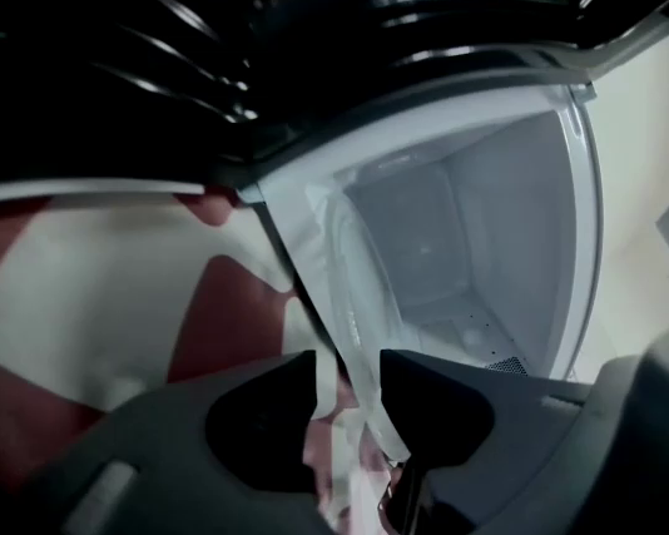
Input: How far away from the viewer does pixel <203, 332> sit in centimetres?
Output: 7.5 centimetres
Input: Can you measure pixel <322, 232> to pixel <237, 256> in centimetres?
Output: 5.5 centimetres
Input: In this image, which is closer: pixel <194, 248> or pixel <322, 232>?
Output: pixel <194, 248>
Input: does pixel <263, 173> sit closer to the lens than pixel <303, 254> does
Output: yes
Input: How far is pixel <495, 273> from where the picture was taken in centimetres?
Output: 25.1 centimetres
